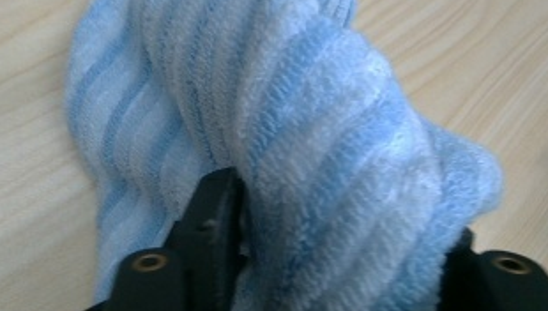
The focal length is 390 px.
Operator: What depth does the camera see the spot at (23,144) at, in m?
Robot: 0.138 m from the camera.
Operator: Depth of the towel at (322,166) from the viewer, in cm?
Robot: Somewhere near 7.7 cm.
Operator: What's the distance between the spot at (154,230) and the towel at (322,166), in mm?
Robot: About 61 mm.
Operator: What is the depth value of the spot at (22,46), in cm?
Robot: That's 15.0 cm.
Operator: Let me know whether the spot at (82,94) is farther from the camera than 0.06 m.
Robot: yes
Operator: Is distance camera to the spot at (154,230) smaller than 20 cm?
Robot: yes
